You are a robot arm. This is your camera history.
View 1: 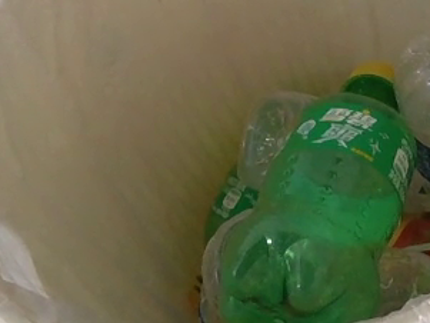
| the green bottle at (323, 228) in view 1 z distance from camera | 20.7cm. |
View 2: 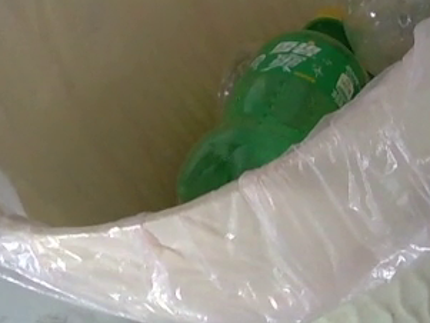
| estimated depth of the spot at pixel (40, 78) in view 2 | 32.7cm. |
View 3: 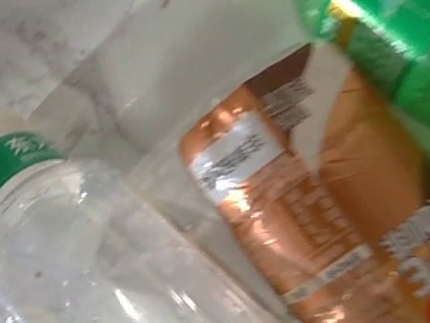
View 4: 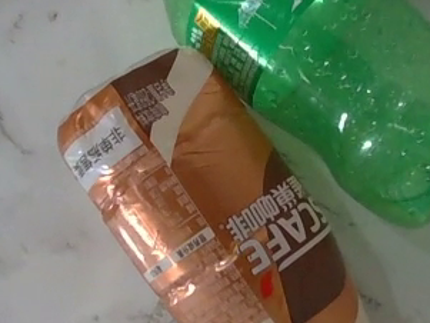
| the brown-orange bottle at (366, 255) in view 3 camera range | 13.7cm. |
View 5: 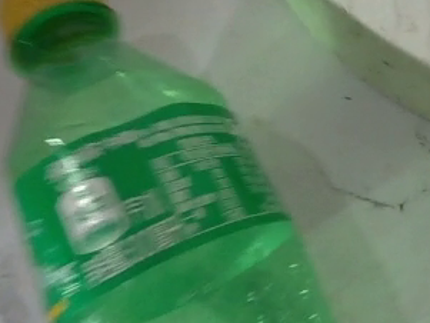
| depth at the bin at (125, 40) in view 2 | 37.0cm. |
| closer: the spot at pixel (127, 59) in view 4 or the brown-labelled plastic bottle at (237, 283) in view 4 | The brown-labelled plastic bottle at (237, 283) in view 4. |
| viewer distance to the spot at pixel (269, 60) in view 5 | 17.6cm. |
